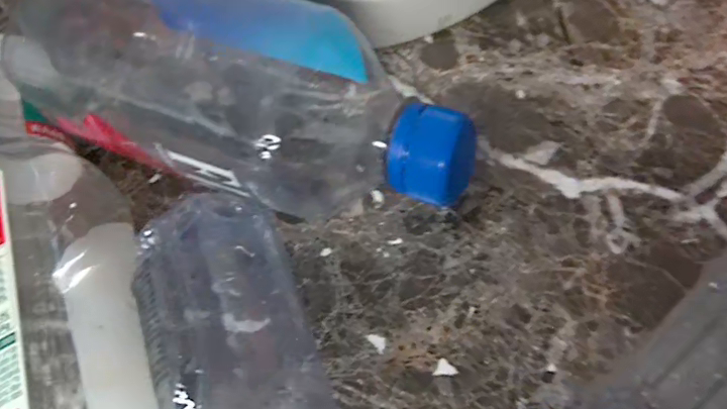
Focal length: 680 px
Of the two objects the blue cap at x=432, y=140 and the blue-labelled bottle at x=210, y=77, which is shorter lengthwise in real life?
The blue cap

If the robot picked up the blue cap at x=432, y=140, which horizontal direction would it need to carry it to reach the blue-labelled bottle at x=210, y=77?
Left

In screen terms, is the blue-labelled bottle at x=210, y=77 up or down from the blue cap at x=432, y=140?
Up

